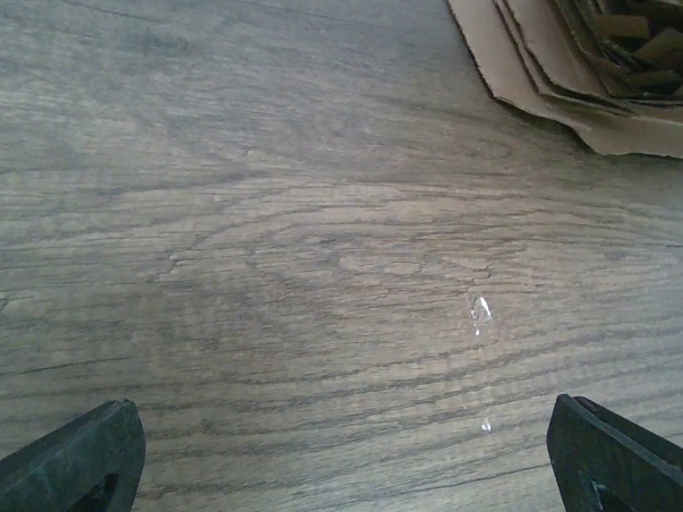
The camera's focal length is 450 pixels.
### How far is pixel (83, 237) from where the picture was taken? In mm, please. Just the number.
185

### Tell me how far it is between pixel (59, 463) and pixel (565, 322). In mm, please. Just the number.
260

### So how far away from us is pixel (79, 352) in this picture? In mm, please. Just the number.
165

### How far does pixel (83, 237) sit from pixel (79, 352)? In mm, please. Just the number.
49

